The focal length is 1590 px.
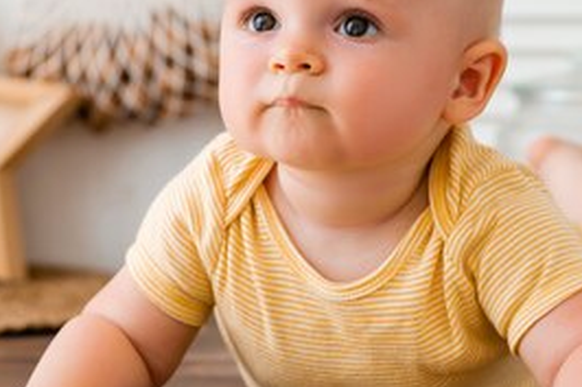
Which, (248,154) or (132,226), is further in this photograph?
(132,226)

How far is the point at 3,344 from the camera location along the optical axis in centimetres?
150

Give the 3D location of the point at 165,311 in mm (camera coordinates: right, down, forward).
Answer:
(-88, 83, 1114)

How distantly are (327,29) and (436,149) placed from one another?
158 mm

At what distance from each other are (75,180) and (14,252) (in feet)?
0.51

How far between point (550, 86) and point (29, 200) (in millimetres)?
647

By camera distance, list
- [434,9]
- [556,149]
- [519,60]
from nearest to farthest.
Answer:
[434,9] < [556,149] < [519,60]

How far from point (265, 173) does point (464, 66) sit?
17 cm

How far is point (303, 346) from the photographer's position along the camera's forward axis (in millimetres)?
1075

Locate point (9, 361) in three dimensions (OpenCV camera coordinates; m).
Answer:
(-0.25, 0.15, 1.41)

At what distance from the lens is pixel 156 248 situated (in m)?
1.11

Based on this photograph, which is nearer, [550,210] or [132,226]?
[550,210]

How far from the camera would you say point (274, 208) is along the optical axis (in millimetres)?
1086

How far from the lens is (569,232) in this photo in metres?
1.05

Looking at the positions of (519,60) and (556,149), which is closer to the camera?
(556,149)

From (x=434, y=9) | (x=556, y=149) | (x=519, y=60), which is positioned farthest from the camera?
(x=519, y=60)

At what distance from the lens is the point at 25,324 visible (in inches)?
60.6

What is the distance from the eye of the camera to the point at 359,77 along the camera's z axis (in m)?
0.95

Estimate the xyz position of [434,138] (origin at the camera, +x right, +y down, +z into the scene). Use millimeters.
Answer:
(95, -36, 1050)

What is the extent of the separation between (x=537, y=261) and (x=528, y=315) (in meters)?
0.04

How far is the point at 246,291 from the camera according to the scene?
1.08 metres

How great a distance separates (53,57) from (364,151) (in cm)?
88

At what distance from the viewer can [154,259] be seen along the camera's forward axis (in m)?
1.11
